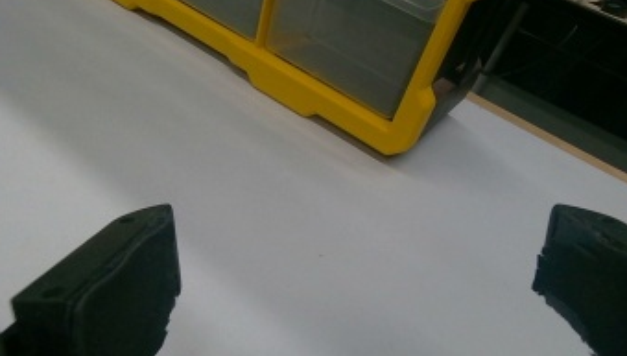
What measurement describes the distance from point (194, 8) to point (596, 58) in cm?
149.4

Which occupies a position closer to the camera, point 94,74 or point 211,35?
point 94,74

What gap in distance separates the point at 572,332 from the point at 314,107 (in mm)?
203

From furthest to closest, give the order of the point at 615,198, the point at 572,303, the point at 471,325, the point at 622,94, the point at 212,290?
the point at 622,94 → the point at 615,198 → the point at 471,325 → the point at 212,290 → the point at 572,303

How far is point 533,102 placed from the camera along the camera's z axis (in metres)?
1.513

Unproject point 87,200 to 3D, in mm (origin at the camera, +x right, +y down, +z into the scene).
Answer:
(-101, 10, 181)

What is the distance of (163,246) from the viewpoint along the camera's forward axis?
8.3 cm

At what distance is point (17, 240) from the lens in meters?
0.156

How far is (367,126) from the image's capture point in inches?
10.41

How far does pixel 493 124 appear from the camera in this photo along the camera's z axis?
0.392m

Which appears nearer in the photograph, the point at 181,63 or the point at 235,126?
the point at 235,126

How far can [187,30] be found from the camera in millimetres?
328

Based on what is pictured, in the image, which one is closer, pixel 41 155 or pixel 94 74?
pixel 41 155

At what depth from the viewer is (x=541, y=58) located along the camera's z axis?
56.81 inches

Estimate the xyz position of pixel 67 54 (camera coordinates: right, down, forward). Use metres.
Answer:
(-0.161, -0.081, 0.269)

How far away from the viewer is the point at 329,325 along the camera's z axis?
0.164m

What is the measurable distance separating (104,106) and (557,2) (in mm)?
1142

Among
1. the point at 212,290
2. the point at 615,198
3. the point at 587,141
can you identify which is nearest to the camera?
the point at 212,290

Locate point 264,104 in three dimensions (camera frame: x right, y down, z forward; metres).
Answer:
(-0.035, -0.053, 0.291)

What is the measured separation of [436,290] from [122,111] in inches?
7.90

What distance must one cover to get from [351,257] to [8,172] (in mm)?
160

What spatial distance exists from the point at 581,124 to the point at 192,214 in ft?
5.404

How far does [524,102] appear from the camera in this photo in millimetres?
1533
